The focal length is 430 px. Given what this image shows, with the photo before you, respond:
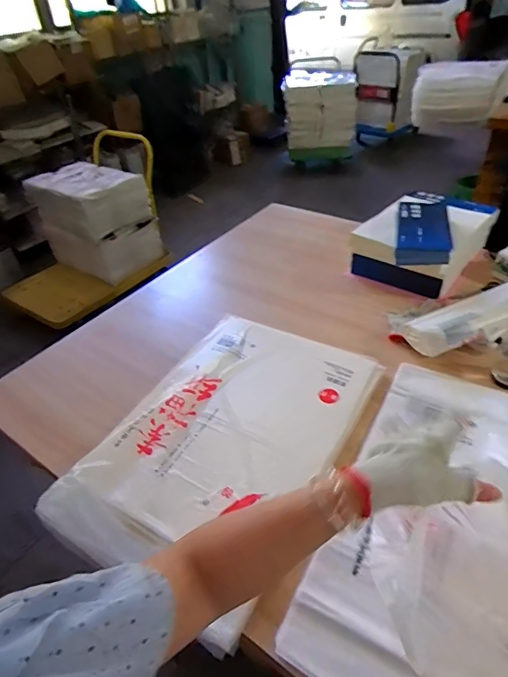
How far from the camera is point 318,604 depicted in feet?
1.96

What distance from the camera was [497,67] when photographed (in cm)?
228.7

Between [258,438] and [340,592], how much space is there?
28.2 centimetres

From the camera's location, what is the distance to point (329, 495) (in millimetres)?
402

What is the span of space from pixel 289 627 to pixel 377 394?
44.5 centimetres

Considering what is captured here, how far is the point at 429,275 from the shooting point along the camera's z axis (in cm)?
108.6

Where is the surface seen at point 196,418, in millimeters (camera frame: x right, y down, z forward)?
(-109, 152, 830)

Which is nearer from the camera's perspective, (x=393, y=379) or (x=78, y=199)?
(x=393, y=379)

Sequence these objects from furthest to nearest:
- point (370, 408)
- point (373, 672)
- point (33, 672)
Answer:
point (370, 408), point (373, 672), point (33, 672)

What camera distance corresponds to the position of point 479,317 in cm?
93.5

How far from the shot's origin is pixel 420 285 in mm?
1108

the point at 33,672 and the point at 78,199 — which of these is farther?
the point at 78,199

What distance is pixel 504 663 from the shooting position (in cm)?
52.3

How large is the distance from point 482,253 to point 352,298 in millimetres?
413

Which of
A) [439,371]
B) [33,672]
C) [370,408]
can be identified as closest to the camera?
[33,672]

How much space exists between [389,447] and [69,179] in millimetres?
2287

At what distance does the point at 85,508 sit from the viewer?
70.6cm

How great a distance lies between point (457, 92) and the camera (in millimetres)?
2279

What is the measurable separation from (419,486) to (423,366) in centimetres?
59.4

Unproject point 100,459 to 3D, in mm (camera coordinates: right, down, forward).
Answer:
(-268, 211, 758)

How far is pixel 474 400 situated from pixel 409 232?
0.43 meters

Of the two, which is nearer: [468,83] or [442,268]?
[442,268]

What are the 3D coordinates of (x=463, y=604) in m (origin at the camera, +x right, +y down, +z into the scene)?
(0.269, 0.342, 0.559)
